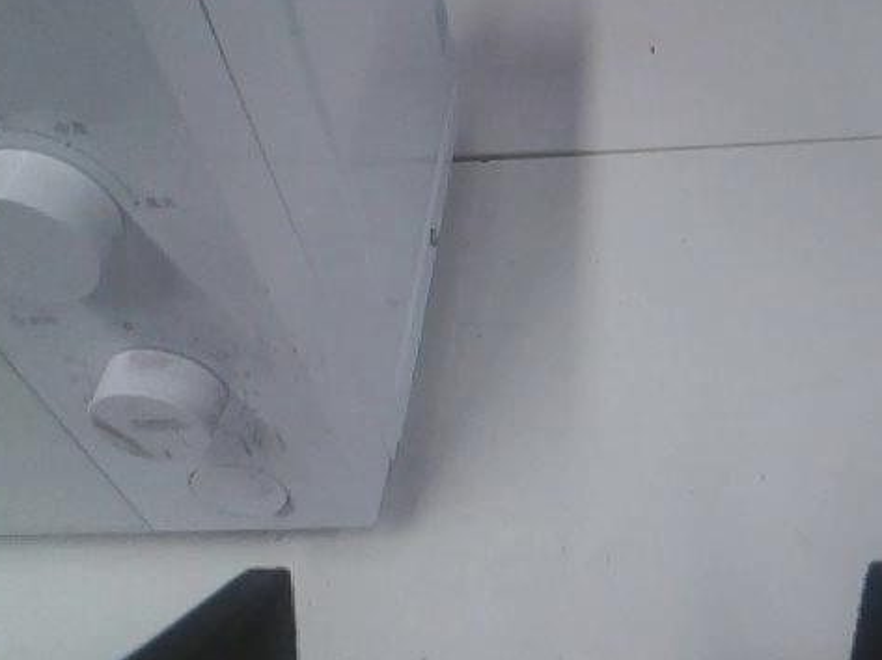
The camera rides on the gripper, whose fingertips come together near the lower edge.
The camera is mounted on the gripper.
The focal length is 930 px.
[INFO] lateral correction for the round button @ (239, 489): left
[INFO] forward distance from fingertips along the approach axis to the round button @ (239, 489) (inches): 8.6
